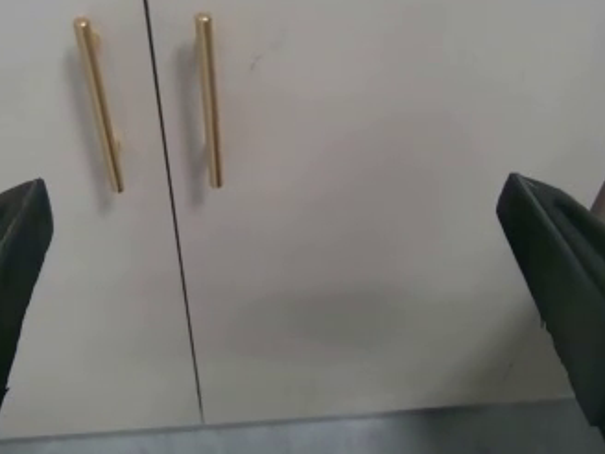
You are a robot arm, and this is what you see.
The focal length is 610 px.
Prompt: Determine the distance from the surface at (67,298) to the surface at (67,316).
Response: about 3.1 cm

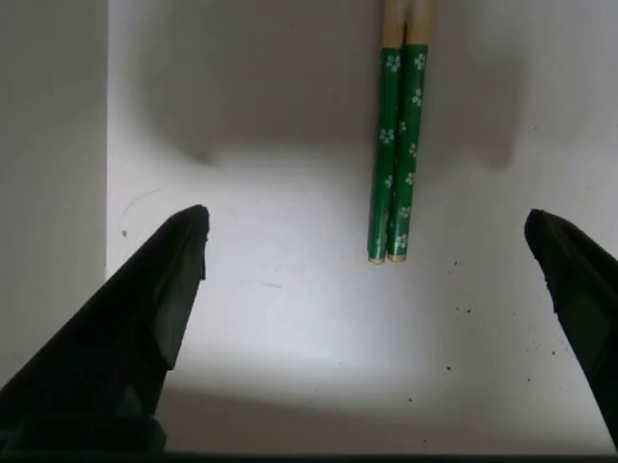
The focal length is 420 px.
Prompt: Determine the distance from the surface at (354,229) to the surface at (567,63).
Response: about 9.4 cm

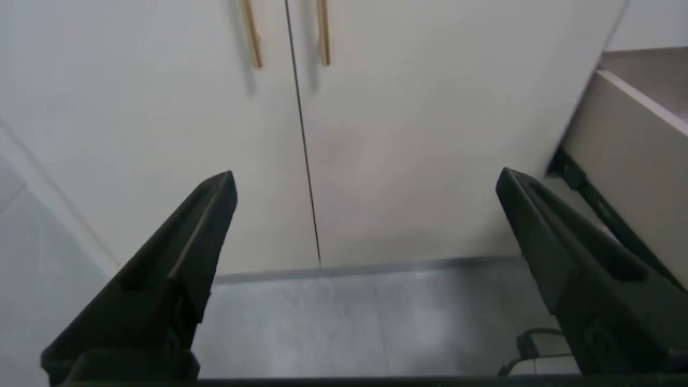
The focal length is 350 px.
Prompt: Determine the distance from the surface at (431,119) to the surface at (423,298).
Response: about 46.2 cm

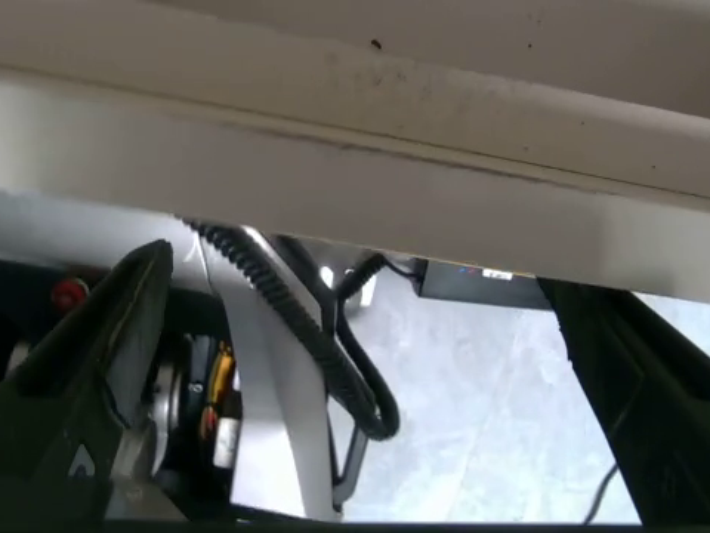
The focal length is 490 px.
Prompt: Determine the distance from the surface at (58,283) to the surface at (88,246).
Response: about 4.9 cm

